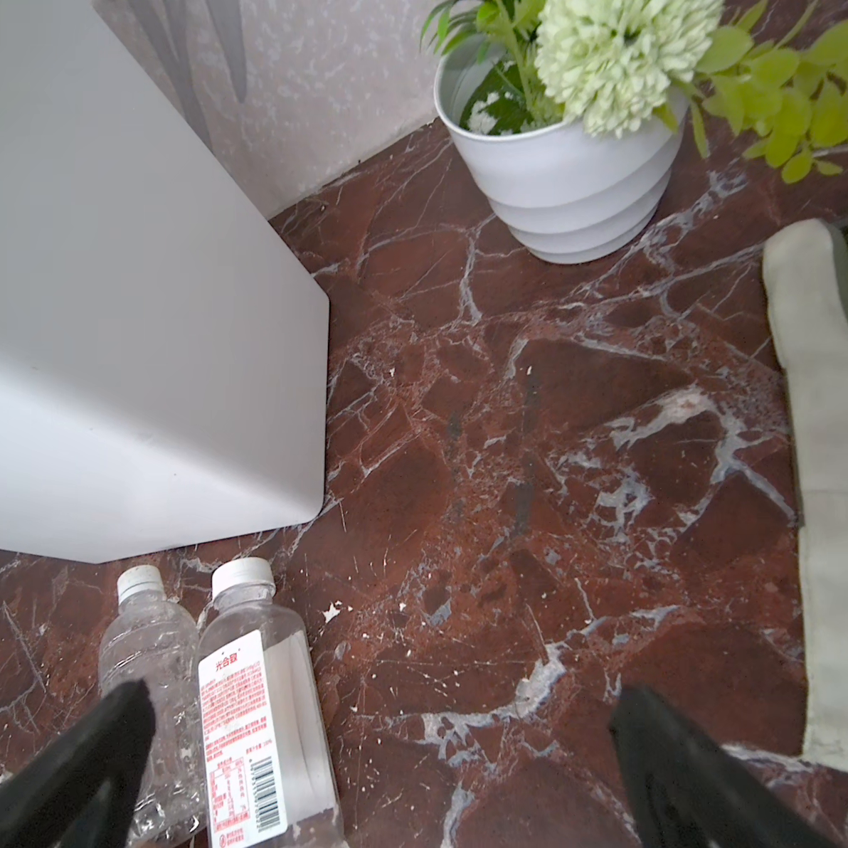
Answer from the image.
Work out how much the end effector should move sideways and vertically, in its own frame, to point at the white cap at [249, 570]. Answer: Go 80 millimetres to the left and 131 millimetres down.
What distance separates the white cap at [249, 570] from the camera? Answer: It's 316 millimetres away.
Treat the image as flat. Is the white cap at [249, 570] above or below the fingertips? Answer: The white cap at [249, 570] appears above the fingertips in the image.
